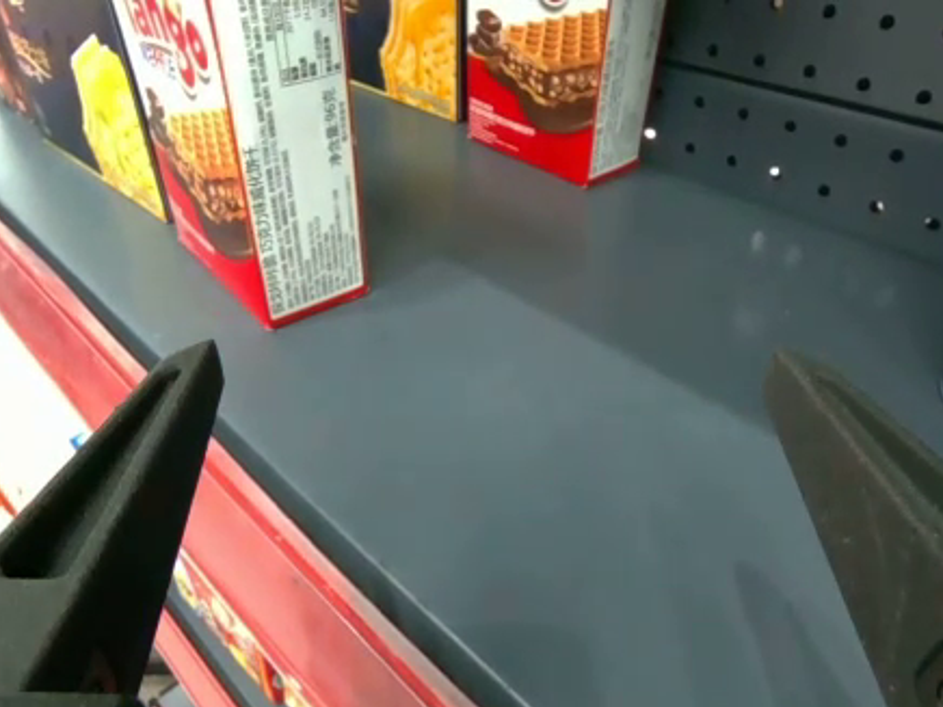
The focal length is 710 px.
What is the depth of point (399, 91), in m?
0.51
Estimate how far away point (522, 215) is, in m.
0.38
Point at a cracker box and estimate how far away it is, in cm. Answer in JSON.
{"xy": [563, 52], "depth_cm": 38.5}
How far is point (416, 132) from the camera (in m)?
0.47
